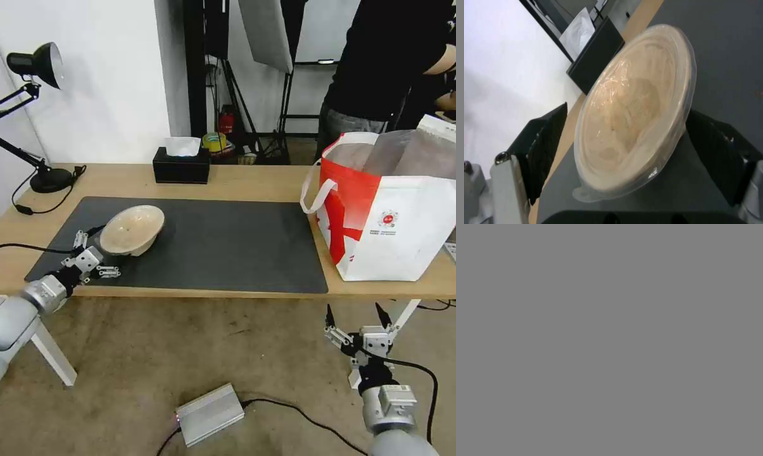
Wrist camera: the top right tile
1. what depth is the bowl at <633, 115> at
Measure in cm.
Roughly 20.6 cm.
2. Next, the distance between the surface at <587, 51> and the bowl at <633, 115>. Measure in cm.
Roughly 32.8 cm.
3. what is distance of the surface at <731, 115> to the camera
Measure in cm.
Roughly 14.0 cm.
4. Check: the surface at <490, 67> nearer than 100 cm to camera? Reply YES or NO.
YES.
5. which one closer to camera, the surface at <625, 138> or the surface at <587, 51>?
The surface at <625, 138>.
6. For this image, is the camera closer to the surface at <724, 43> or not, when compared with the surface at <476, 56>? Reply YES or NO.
YES.
